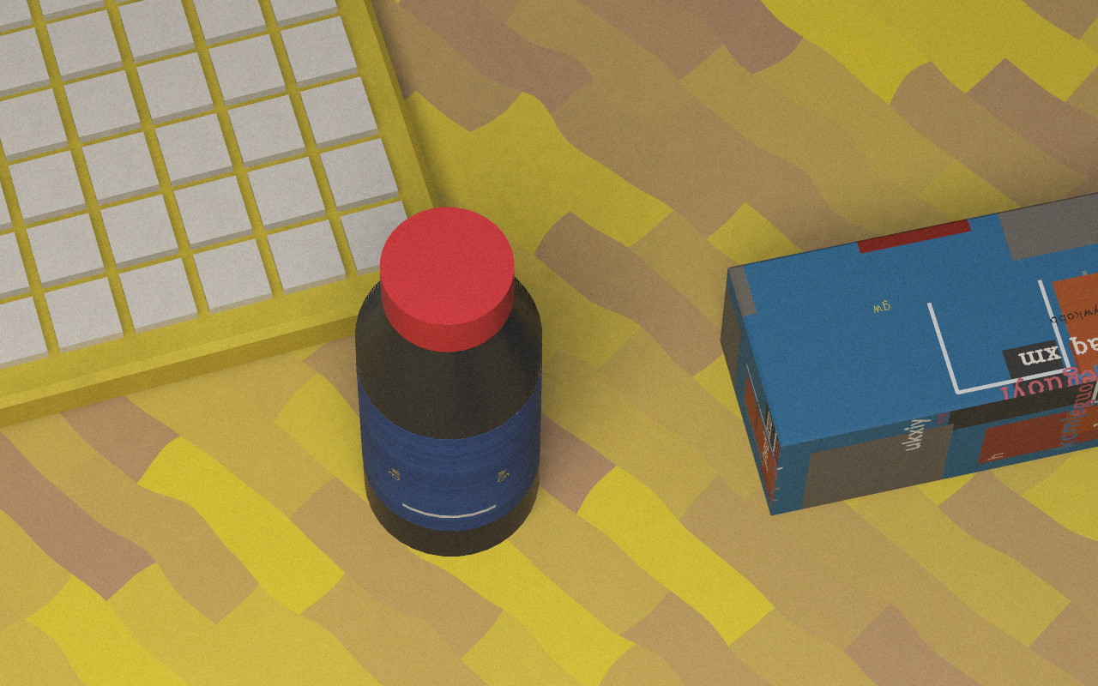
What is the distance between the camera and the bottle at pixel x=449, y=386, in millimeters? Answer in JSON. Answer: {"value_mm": 909}
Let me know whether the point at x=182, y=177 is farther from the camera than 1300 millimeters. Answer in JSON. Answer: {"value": false}
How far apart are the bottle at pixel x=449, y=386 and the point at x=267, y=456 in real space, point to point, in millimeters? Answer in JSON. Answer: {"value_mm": 99}
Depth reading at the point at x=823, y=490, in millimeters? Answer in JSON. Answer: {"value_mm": 981}
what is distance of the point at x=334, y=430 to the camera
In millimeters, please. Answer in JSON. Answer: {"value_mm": 998}
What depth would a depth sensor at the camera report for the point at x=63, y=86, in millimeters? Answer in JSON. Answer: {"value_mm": 1027}
